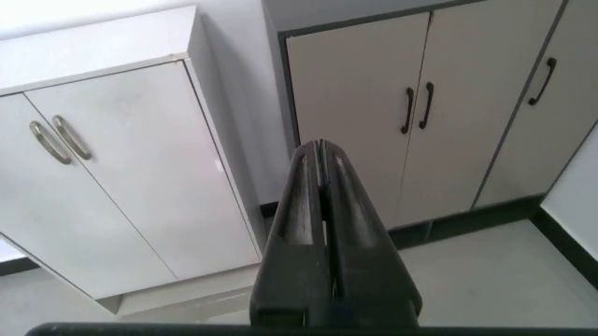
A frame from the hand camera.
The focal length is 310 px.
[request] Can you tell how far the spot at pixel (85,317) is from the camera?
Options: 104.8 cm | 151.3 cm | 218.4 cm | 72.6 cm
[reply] 104.8 cm
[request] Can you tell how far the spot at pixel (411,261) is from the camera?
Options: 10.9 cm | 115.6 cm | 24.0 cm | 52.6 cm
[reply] 115.6 cm
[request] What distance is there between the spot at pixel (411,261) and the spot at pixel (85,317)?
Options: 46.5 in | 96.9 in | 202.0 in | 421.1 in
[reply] 46.5 in
